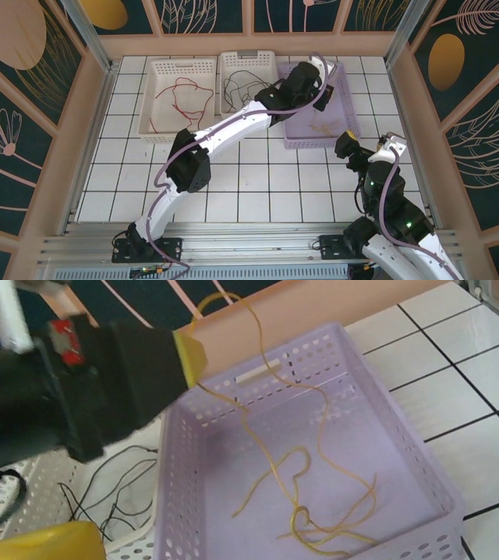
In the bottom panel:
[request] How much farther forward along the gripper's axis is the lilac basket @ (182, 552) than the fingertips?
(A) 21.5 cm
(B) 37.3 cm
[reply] A
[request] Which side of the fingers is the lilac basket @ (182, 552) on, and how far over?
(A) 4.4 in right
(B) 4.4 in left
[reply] B
